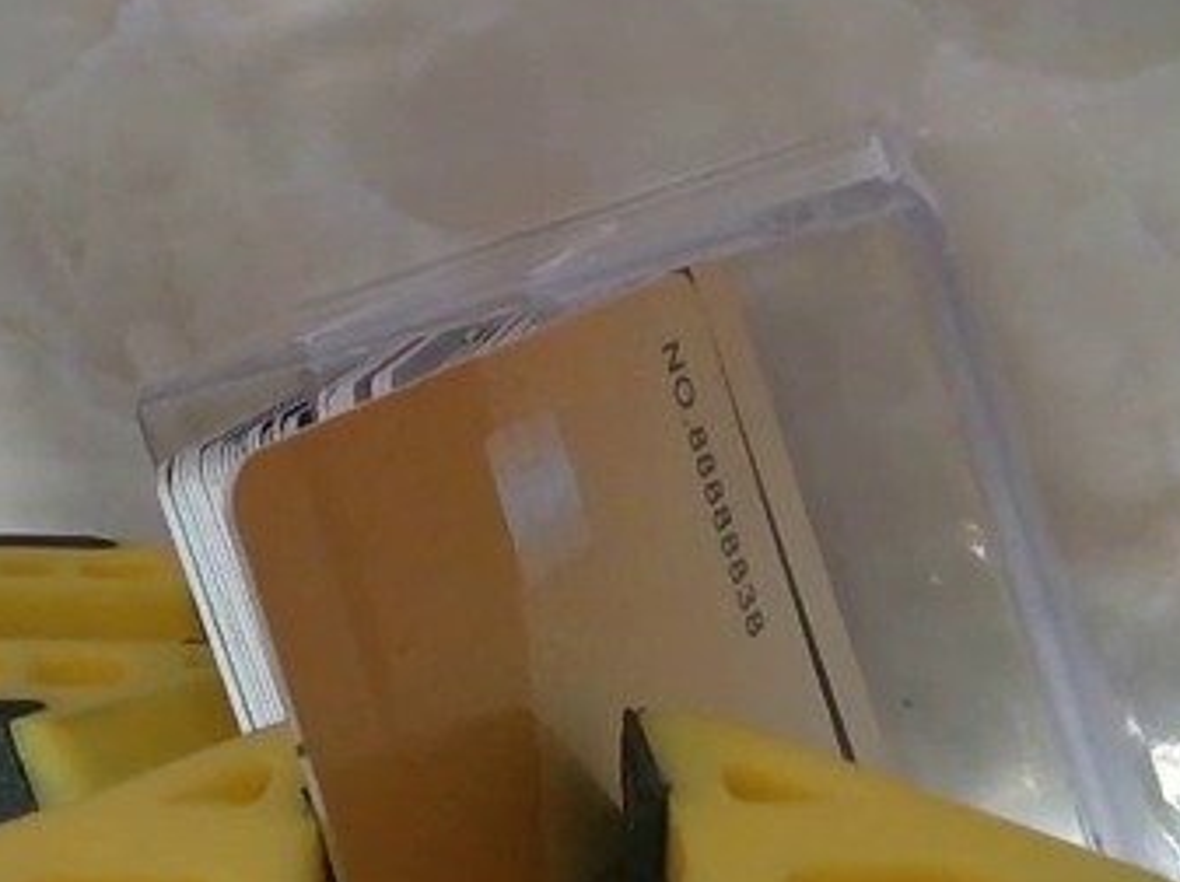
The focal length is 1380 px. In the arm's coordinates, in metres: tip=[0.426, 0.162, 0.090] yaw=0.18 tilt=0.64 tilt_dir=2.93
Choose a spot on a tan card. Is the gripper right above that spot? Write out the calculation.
Tan card: at (519, 551)
Spot straight below the gripper: (699, 609)
Gap right in the picture ≈ 0.000 m
Gap up in the picture ≈ 0.017 m
Picture right, in the arm's axes = (cos(yaw), sin(yaw)) = (cos(0.18), sin(0.18)) = (0.984, 0.179)
Picture up, in the arm's axes = (-sin(yaw), cos(yaw)) = (-0.179, 0.984)
Move = gap right × picture right + gap up × picture up = 0.000 × (0.984, 0.179) + 0.017 × (-0.179, 0.984) = (-0.003, 0.017) m
Target = tip + move = (0.426, 0.162) + (-0.003, 0.017) = (0.423, 0.179) m
Distance to move = √((-0.003)² + 0.017²) = 0.017 m
Lined up (within 0.02 m)? 0.017 < 0.02, so yes
